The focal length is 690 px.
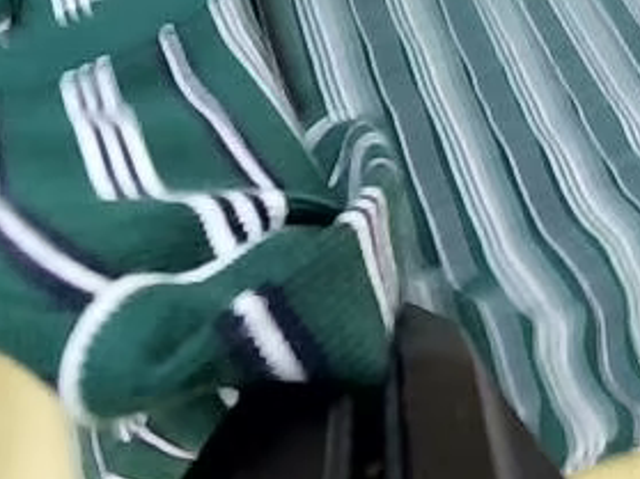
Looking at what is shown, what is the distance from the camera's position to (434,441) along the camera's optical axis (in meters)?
0.065

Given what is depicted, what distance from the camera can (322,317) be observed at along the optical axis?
0.238ft

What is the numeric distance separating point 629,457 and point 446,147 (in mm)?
109

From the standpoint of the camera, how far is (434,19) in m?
0.262

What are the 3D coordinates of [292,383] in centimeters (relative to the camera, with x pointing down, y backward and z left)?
(1.5, -7.1, 0.3)

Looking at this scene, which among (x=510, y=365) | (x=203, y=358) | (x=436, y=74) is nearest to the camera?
(x=203, y=358)

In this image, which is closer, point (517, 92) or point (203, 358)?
point (203, 358)

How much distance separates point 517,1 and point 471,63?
0.044 meters

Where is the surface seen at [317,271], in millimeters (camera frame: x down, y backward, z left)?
(4, -76, 0)

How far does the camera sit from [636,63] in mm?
257

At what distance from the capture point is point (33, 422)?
0.172 metres

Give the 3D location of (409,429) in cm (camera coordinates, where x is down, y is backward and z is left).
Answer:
(1.8, -6.6, -0.9)

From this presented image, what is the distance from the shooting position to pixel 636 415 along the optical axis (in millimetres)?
181

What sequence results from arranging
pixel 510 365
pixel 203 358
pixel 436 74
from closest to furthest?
pixel 203 358 < pixel 510 365 < pixel 436 74

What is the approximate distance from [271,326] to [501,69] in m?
0.205

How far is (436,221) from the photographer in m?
0.211

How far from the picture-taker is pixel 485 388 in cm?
6.9

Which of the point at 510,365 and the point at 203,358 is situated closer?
the point at 203,358

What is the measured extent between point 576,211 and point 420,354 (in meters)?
0.161

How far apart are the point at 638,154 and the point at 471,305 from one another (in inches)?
3.51

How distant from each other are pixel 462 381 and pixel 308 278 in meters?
0.019

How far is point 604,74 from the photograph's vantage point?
0.253m
